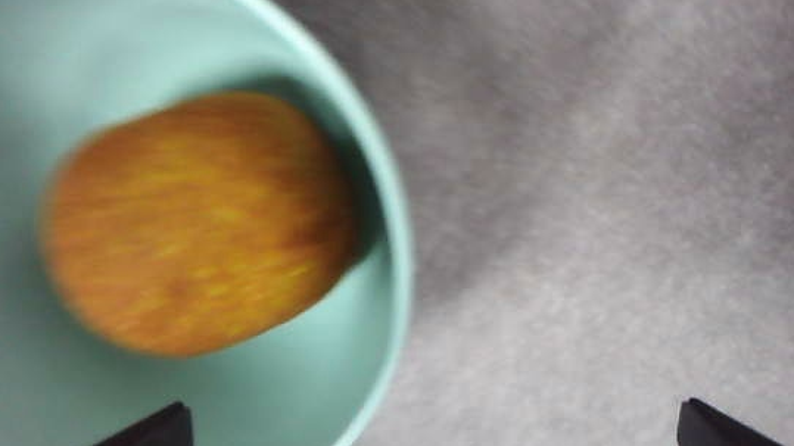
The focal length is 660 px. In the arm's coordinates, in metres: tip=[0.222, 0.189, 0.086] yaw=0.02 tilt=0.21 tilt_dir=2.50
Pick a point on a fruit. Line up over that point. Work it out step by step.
Fruit: pixel (202, 220)
Spot straight below the gripper: (474, 318)
Gap right in the image ≈ -0.050 m
Gap up in the image ≈ 0.034 m
Image right, in the arm's axes = (cos(yaw), sin(yaw)) = (cos(0.02), sin(0.02)) = (1.000, 0.020)
Image up, in the arm's axes = (-sin(yaw), cos(yaw)) = (-0.020, 1.000)
Move = gap right × image right + gap up × image up = -0.050 × (1.000, 0.020) + 0.034 × (-0.020, 1.000) = (-0.051, 0.033) m
New position = tip + move = (0.222, 0.189) + (-0.051, 0.033) = (0.171, 0.222) m
Length of the move = √((-0.051)² + 0.033²) = 0.061 m
Lined up to begin with (within 0.02 m)? 0.061 ≥ 0.02, so no
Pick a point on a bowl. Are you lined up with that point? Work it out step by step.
Bowl: pixel (84, 33)
Spot straight below the gripper: (474, 318)
Gap right in the image ≈ -0.084 m
Gap up in the image ≈ 0.071 m
Image right, in the arm's axes = (cos(yaw), sin(yaw)) = (cos(0.02), sin(0.02)) = (1.000, 0.020)
Image up, in the arm's axes = (-sin(yaw), cos(yaw)) = (-0.020, 1.000)
Move = gap right × image right + gap up × image up = -0.084 × (1.000, 0.020) + 0.071 × (-0.020, 1.000) = (-0.085, 0.069) m
New position = tip + move = (0.222, 0.189) + (-0.085, 0.069) = (0.137, 0.258) m
Length of the move = √((-0.085)² + 0.069²) = 0.109 m
Lined up (within 0.02 m)? 0.109 ≥ 0.02, so no
